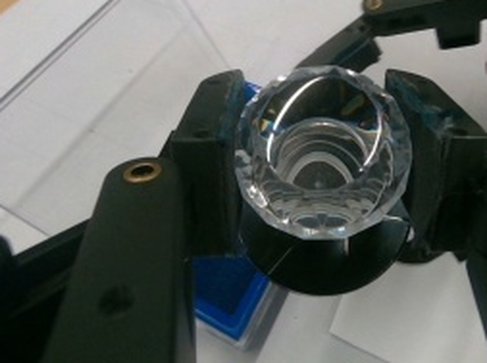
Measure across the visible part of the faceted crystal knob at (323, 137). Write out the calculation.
Physical span ≈ 4.1 cm
Endpoints: (323, 68), (323, 239)
Apparent span = 239 - 68 = 171 px
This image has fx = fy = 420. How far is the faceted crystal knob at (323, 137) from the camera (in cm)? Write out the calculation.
Distance = focal length * physical span / apparent span = 420 * 4.1 / 171 = 10.1 cm
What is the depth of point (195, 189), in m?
0.083
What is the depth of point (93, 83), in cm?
20.1
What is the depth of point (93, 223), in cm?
6.4
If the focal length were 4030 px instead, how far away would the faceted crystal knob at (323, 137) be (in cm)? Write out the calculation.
Distance = focal length * physical span / apparent span = 4030 * 4.1 / 171 = 96.6 cm
